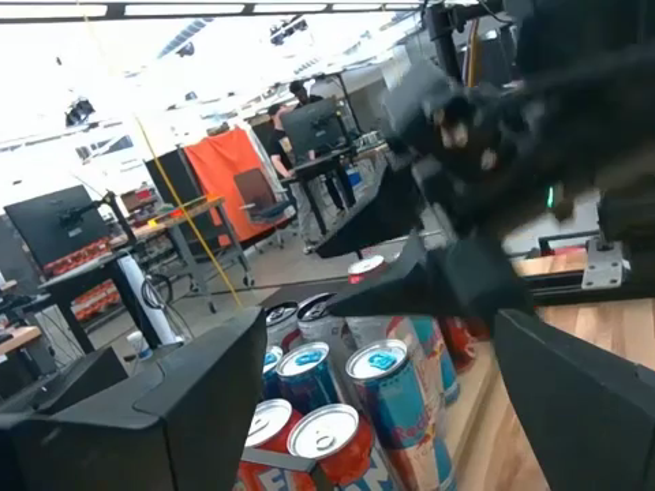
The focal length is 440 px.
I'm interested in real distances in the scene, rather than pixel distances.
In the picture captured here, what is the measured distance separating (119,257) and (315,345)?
10.450ft

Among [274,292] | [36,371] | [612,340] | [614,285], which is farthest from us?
[274,292]

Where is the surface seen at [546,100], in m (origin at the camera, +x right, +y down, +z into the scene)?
(0.107, -0.071, 0.212)

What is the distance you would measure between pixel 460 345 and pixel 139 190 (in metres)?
5.203

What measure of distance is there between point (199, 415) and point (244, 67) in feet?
18.753

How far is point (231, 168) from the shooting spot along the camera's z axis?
17.644 ft

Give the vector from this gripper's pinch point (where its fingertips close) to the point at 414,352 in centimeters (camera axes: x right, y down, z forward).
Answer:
(6.6, 7.8, 29.3)

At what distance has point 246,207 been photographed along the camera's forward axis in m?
5.416

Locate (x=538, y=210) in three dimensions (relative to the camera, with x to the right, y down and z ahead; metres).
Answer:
(0.109, -0.018, 0.224)

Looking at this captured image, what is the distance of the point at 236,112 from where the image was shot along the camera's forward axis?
5.367 meters

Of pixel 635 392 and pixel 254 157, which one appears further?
pixel 254 157

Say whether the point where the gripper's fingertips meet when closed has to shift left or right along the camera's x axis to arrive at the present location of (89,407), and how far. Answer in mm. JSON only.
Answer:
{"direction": "left", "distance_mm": 46}

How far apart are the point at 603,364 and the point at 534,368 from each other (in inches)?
0.60

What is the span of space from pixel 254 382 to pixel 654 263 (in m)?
0.653

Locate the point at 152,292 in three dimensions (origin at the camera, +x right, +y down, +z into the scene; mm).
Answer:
(-1364, 366, 3471)

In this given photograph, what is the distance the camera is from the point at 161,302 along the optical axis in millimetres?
3515

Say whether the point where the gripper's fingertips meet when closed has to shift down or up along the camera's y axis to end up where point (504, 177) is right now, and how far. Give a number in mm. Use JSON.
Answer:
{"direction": "up", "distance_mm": 54}

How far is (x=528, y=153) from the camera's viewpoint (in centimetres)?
21.4

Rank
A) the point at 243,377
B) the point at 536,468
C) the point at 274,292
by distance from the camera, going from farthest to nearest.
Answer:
1. the point at 274,292
2. the point at 536,468
3. the point at 243,377

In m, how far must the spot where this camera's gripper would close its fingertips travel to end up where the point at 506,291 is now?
0.091

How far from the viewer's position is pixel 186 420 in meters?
0.063

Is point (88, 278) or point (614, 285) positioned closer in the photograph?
point (614, 285)

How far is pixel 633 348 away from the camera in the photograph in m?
0.501

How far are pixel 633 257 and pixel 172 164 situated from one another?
16.191ft

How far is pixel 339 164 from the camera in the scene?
460.8cm

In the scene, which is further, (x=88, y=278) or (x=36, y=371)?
(x=88, y=278)

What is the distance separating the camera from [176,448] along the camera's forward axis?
0.199 ft
